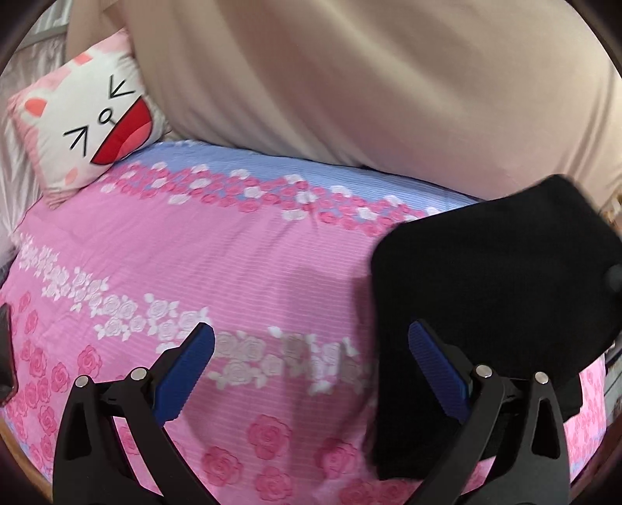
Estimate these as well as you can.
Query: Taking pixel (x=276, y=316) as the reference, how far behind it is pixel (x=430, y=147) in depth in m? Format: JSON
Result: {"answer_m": 0.134}
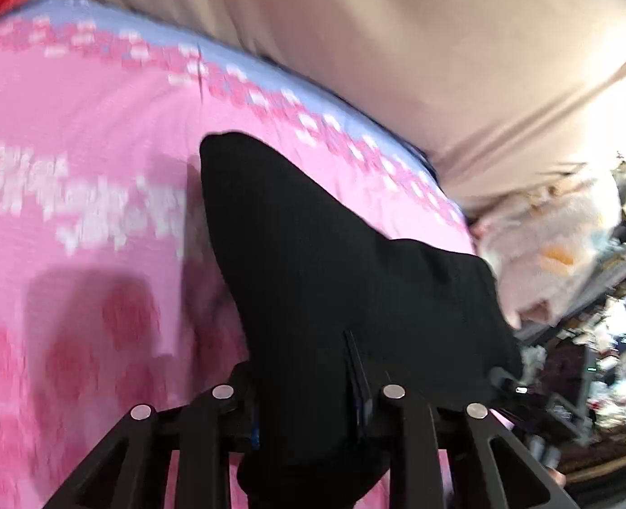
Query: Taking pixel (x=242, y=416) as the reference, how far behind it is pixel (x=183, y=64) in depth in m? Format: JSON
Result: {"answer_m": 0.225}
